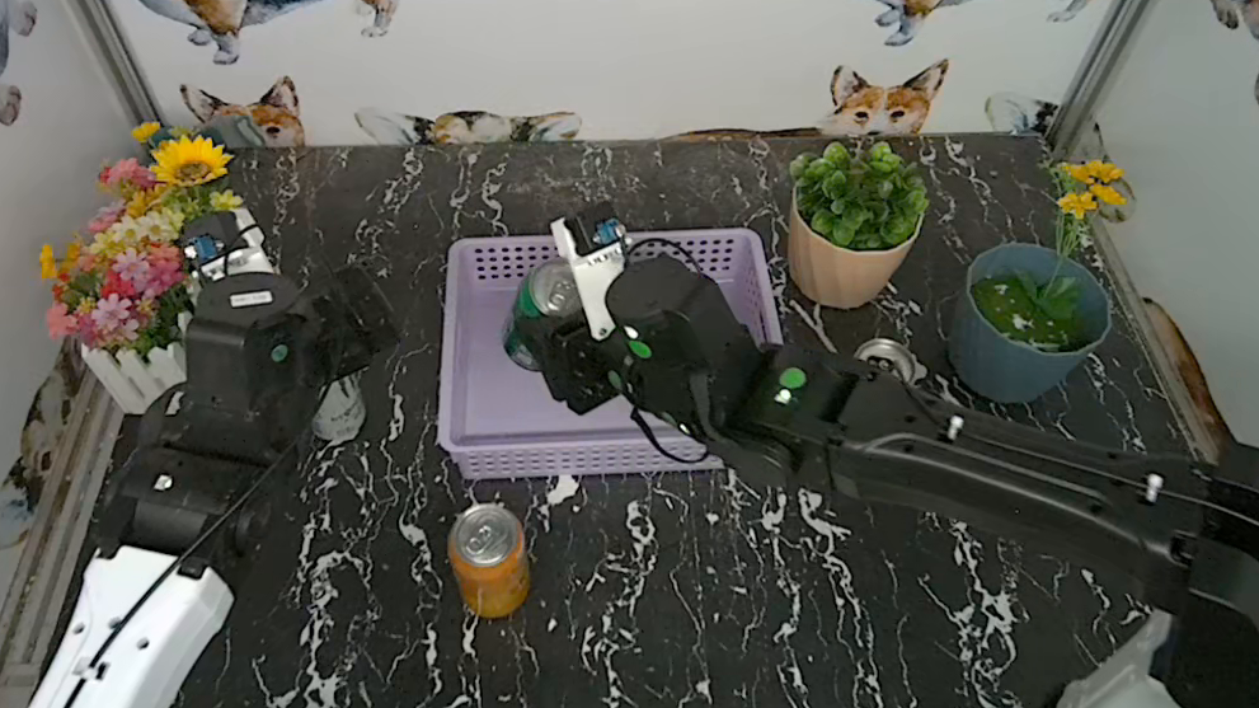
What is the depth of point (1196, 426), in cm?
103.4
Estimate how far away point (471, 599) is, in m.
0.83
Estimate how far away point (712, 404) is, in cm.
58.4
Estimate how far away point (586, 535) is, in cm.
91.2
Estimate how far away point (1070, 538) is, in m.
0.48
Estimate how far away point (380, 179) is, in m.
1.21
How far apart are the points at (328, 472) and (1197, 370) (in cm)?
94.0
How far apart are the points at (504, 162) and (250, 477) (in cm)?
74.4
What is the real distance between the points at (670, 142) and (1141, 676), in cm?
83.6
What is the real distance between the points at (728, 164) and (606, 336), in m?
0.60
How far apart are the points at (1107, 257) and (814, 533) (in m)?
0.57
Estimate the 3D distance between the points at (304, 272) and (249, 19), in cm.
30.6
